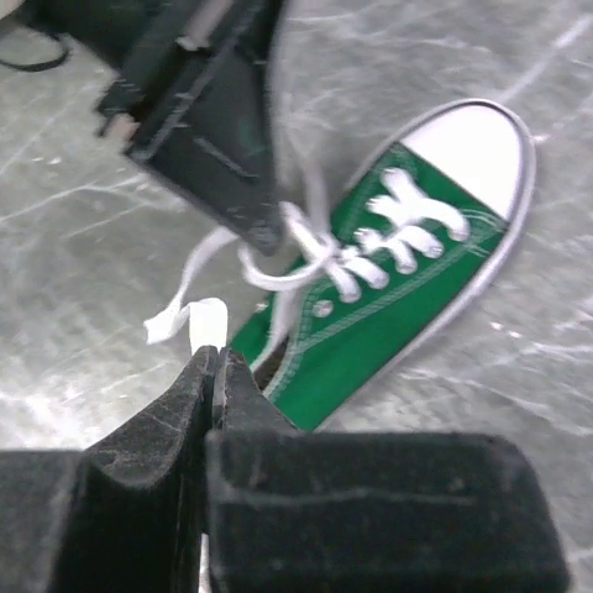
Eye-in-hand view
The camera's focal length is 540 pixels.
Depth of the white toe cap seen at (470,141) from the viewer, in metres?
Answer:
0.282 m.
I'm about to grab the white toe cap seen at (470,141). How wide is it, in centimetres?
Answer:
5.7 cm.
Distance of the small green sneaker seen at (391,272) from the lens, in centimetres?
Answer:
27.0 cm.
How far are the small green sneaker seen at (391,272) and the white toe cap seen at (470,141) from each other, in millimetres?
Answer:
84 mm.
